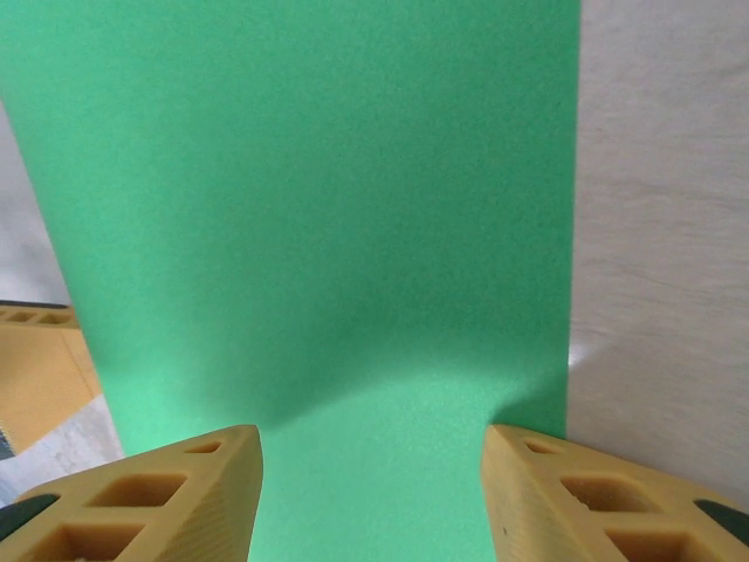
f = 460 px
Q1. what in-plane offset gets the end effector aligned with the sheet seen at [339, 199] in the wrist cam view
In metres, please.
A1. 0.007 meters left and 0.046 meters up, roughly.

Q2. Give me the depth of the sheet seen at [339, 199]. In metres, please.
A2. The sheet seen at [339, 199] sits about 0.088 meters away.

